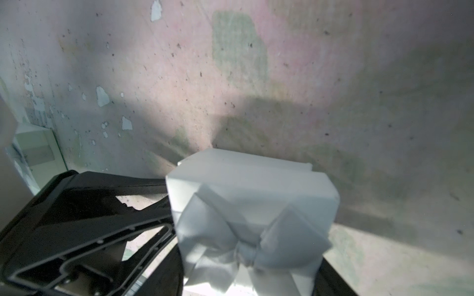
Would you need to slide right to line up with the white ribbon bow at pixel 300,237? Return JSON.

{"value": true}

